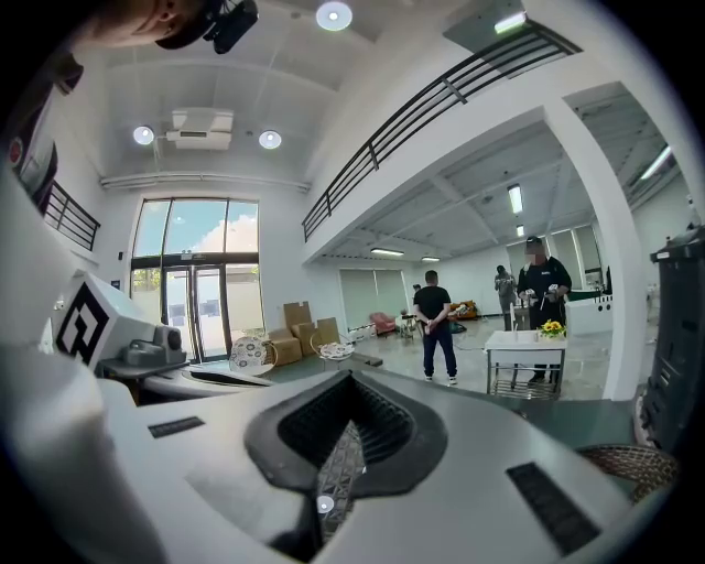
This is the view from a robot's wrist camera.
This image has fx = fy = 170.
Give an estimate of the distance between the spot at pixel [318, 302] and the spot at pixel [331, 136]. Answer in cm. Roughly is fine. Spell it out.
three hundred ninety-eight centimetres
Give me the range from the camera to the spot at pixel [437, 297]. Answer in cm. Roughly is fine. Spell it out.
one hundred ninety-one centimetres
Estimate how far the spot at pixel [437, 297] lies from the spot at pixel [354, 358] in the physical scene. Answer in cm. Roughly is fine. Spell it out.
one hundred eighty-five centimetres
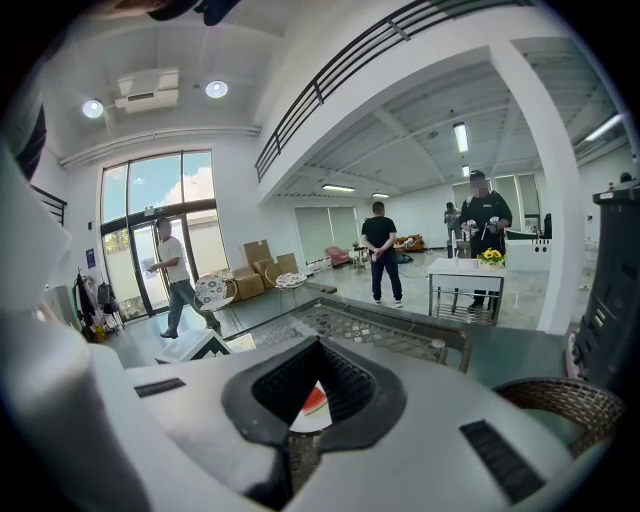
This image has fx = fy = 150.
Give an estimate of the distance between the spot at pixel [310, 202] and the spot at pixel [286, 236]. Answer in cm. Roughly is fine. Spell it out.
one hundred forty centimetres
Give me the range from the camera to the spot at pixel [286, 236]. Answer in cm. Roughly is fine. Spell it out.
four hundred twenty-six centimetres
Estimate how far the spot at pixel [348, 136] lies from the spot at pixel [407, 231] in the physical scene. Answer in cm. Roughly is fine. Spell it out.
four hundred eleven centimetres
